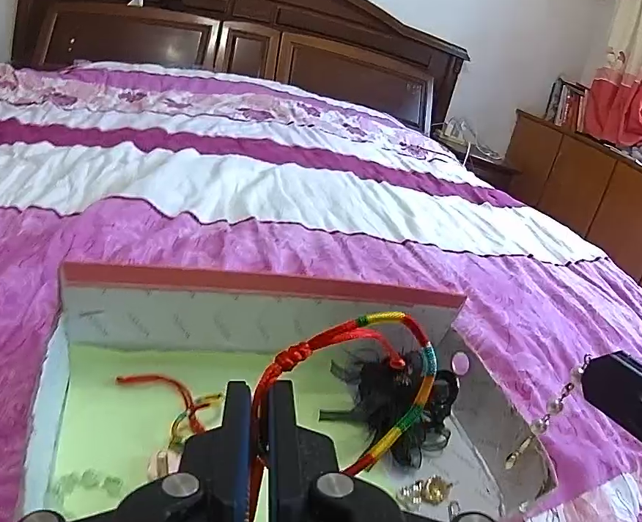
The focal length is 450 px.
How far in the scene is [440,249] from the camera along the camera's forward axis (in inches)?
24.83

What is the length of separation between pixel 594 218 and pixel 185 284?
197.4 centimetres

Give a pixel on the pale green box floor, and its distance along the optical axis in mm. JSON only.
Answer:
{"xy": [119, 406], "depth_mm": 240}

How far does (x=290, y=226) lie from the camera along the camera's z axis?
545 millimetres

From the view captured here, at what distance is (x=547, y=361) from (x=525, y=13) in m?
2.298

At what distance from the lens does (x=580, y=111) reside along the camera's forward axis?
2.027 meters

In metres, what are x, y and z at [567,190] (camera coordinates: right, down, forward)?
(1.174, -0.341, 1.887)

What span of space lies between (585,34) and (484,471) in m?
2.816

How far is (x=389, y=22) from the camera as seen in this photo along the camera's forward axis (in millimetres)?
1829

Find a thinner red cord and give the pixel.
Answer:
(187, 396)

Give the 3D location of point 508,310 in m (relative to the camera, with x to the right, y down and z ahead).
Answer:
(0.227, 0.056, 0.508)

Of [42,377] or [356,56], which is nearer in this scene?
[42,377]

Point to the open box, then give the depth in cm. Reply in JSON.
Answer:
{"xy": [265, 289], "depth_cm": 26.6}

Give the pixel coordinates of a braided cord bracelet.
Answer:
(429, 387)

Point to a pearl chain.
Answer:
[551, 406]

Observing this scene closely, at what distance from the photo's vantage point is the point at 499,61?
2087mm

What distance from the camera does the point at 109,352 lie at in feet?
0.839

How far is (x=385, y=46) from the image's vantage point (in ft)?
6.179

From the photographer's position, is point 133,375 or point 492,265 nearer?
point 133,375

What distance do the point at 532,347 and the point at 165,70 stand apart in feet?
4.558

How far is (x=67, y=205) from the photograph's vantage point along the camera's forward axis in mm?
452

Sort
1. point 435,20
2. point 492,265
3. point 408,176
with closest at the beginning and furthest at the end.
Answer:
1. point 492,265
2. point 408,176
3. point 435,20
